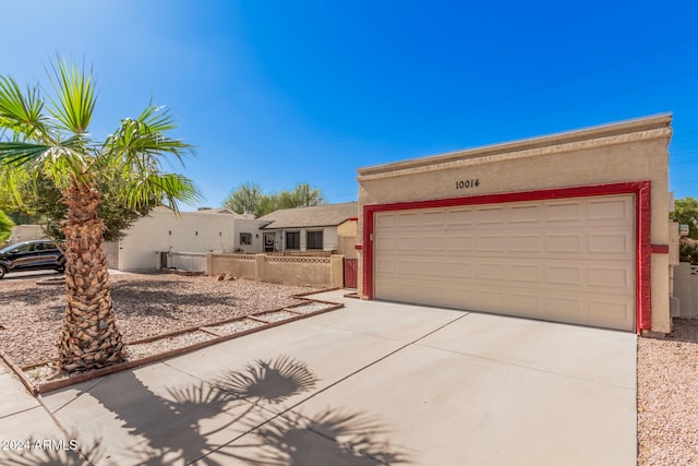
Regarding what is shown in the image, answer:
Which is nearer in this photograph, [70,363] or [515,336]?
[70,363]

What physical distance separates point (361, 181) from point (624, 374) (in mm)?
6887

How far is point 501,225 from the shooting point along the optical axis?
23.7ft

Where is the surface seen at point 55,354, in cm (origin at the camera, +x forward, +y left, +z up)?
(505, 448, -184)

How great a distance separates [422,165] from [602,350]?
517 cm

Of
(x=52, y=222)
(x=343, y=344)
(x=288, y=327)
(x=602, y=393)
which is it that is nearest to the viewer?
(x=602, y=393)

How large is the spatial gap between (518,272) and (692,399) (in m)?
3.63

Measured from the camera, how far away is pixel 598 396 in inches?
141

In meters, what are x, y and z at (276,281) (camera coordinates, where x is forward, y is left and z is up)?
(13.29, 2.91, -1.92)

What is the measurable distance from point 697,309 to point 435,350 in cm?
602

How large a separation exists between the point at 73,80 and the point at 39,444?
3805 mm

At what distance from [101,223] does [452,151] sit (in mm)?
6844

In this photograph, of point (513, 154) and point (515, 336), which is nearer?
point (515, 336)

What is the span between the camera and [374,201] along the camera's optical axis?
9.12 m

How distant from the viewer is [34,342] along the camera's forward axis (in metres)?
5.66

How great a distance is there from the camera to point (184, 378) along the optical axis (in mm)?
4203

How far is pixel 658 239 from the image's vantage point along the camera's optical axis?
5.56 m

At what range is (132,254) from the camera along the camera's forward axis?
1916cm

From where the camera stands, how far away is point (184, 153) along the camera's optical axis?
14.7ft

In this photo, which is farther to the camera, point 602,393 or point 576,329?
point 576,329

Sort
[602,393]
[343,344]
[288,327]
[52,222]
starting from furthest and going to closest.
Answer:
[52,222]
[288,327]
[343,344]
[602,393]

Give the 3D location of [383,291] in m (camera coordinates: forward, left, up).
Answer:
(9.05, -0.94, -1.61)

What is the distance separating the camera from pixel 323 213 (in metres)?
25.9
